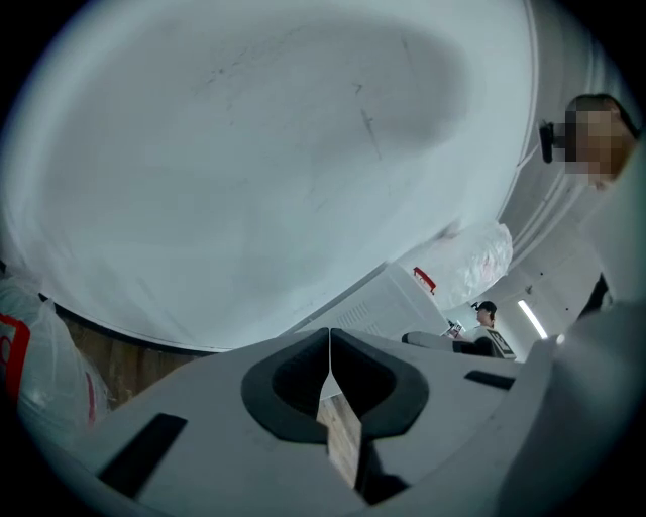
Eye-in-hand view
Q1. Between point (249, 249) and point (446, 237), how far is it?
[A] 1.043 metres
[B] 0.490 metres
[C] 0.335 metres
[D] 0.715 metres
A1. D

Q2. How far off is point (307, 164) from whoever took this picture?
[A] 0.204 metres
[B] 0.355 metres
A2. A

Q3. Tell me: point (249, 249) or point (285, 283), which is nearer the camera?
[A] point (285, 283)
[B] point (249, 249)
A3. B

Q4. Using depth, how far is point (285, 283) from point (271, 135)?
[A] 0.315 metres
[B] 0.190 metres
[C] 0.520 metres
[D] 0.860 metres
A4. A

